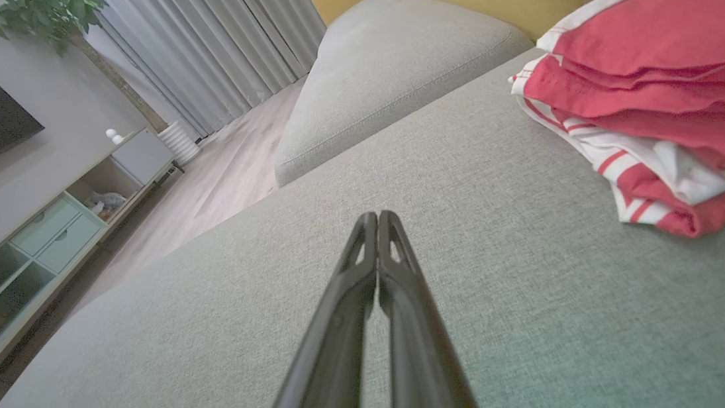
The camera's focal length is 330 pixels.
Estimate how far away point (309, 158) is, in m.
0.63
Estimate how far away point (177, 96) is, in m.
3.54
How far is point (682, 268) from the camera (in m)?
0.13
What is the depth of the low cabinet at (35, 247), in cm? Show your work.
Real size ≈ 35.1 cm
Endpoints: (16, 229), (68, 277)
Size in the image = √((68 - 16)² + (277 - 229)²) = 71 px
Distance from the camera = focal length × real size / size in the image = 330 × 35.1 / 71 = 163.1 cm
